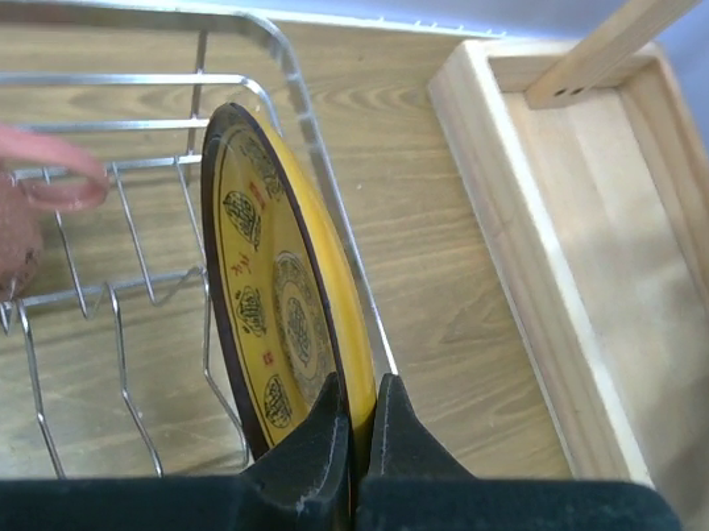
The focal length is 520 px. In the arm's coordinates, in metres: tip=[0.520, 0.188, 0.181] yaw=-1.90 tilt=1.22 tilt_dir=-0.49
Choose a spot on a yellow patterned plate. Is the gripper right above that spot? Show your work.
Yellow patterned plate: at (290, 326)
Spot straight below the gripper: (261, 434)
Offset right in the image ≈ -0.012 m (measured in the arm's xy plane; from this camera angle, the point appears right of the landing spot)
Offset up in the image ≈ 0.030 m
Image right, in the arm's axes = (cos(yaw), sin(yaw)) = (cos(-1.90), sin(-1.90)) = (-0.323, -0.946)
Image up, in the arm's axes = (-sin(yaw), cos(yaw)) = (0.946, -0.323)
Move = offset right × image right + offset up × image up = -0.012 × (-0.323, -0.946) + 0.030 × (0.946, -0.323) = (0.032, 0.002) m
New position = tip + move = (0.520, 0.188) + (0.032, 0.002) = (0.552, 0.190) m
Distance to move = √(0.032² + 0.002²) = 0.032 m
Lined up (within 0.02 m)? 0.032 ≥ 0.02, so no
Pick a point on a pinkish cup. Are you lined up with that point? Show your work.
Pinkish cup: at (4, 207)
Spot straight below the gripper: (261, 434)
Offset right in the image ≈ -0.115 m
Offset up in the image ≈ 0.070 m
Image right, in the arm's axes = (cos(yaw), sin(yaw)) = (cos(-1.90), sin(-1.90)) = (-0.323, -0.946)
Image up, in the arm's axes = (-sin(yaw), cos(yaw)) = (0.946, -0.323)
Move = offset right × image right + offset up × image up = -0.115 × (-0.323, -0.946) + 0.070 × (0.946, -0.323) = (0.103, 0.086) m
New position = tip + move = (0.520, 0.188) + (0.103, 0.086) = (0.623, 0.274) m
Distance to move = √(0.103² + 0.086²) = 0.134 m
Lined up (within 0.02 m)? 0.134 ≥ 0.02, so no
